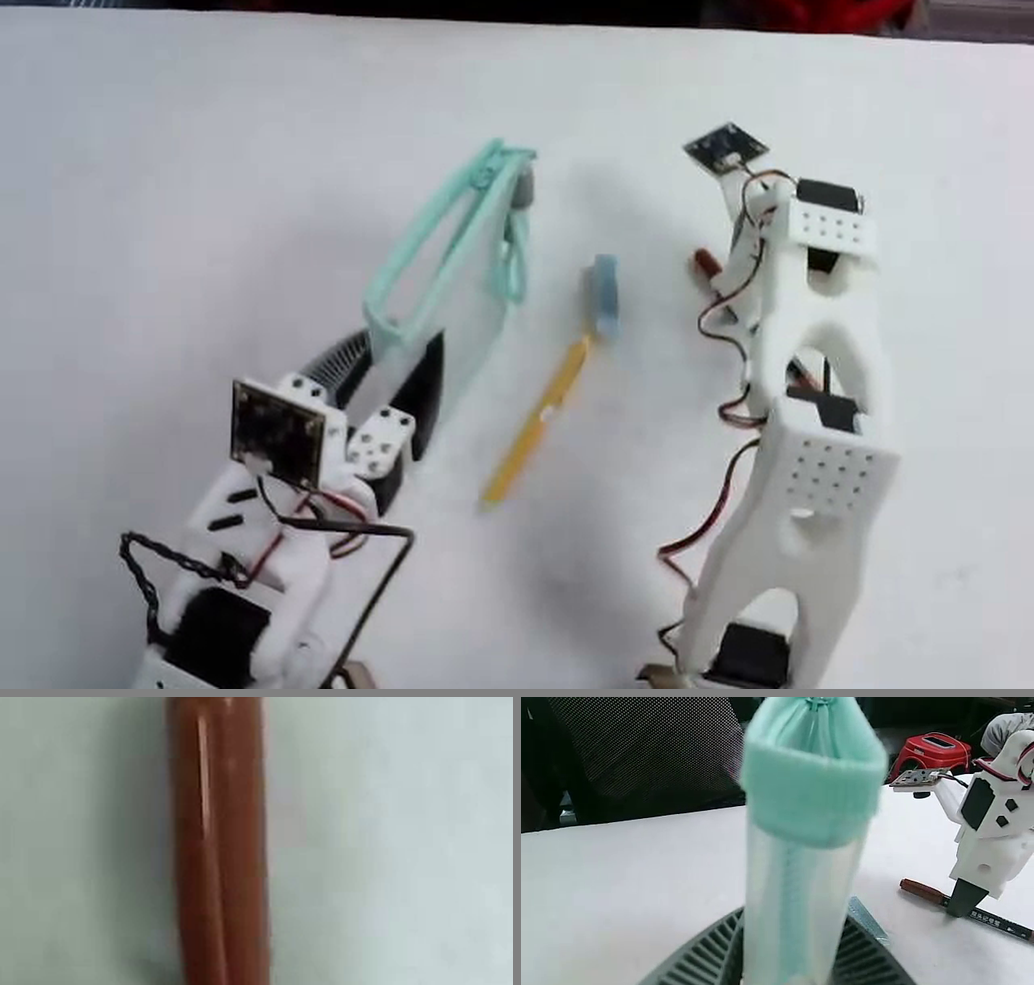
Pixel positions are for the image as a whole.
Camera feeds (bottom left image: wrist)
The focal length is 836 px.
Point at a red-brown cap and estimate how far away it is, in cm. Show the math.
Pixel: (218, 854)
Opposite edges: (176, 843), (265, 840)
Size in the image = √((265 - 176)² + (843 - 840)²) = 89 px
Real size ≈ 1.3 cm
Distance = focal length × real size / size in the image = 836 × 1.3 / 89 = 12.2 cm
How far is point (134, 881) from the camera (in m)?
0.131
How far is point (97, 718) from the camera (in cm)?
12.1
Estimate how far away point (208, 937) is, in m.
0.127
